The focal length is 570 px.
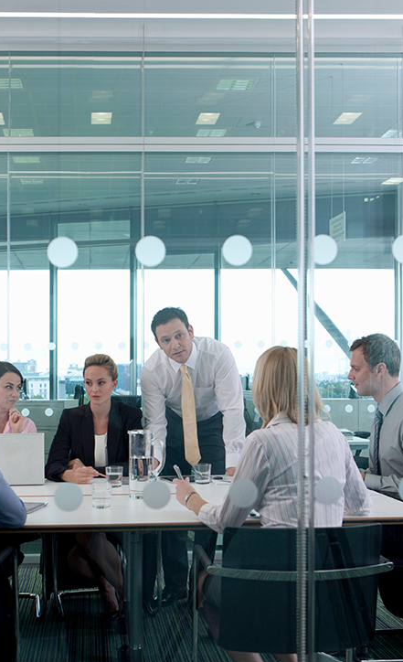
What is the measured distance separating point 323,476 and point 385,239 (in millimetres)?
937

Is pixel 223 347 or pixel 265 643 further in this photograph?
pixel 223 347

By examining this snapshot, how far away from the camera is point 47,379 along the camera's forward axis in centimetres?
229

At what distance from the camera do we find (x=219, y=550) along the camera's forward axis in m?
1.91

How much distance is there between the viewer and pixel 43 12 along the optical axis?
2210 mm

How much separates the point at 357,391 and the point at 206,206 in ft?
2.94

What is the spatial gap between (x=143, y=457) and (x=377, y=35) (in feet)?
5.93

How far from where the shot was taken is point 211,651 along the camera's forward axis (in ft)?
7.27

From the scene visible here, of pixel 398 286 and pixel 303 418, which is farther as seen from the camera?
pixel 398 286

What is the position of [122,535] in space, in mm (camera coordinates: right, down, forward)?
(-312, 815, 2176)

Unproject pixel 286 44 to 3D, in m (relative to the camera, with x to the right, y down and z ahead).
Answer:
(0.28, -0.96, 2.04)

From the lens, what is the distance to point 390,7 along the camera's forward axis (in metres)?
2.24

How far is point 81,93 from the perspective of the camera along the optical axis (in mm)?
2187

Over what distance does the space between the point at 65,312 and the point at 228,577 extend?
1158 millimetres

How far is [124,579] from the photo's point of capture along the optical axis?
7.64 ft

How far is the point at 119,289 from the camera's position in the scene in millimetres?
2266

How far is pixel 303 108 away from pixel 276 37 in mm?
378

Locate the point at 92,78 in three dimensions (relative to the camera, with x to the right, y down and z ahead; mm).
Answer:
(-417, -947, 2206)

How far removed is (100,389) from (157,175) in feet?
2.99

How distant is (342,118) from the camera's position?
80.5 inches
